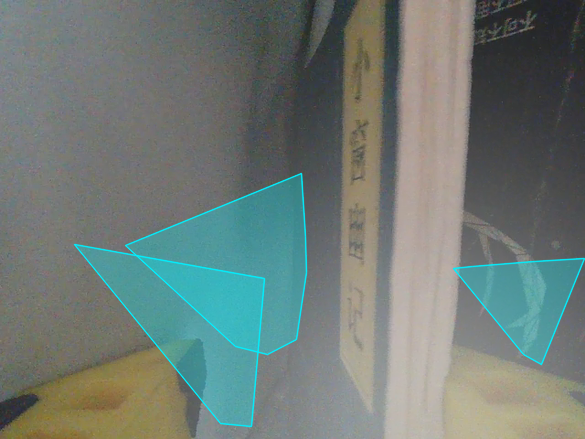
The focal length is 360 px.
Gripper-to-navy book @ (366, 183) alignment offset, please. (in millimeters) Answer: 11 mm right and 51 mm up
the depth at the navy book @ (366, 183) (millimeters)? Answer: 62 mm
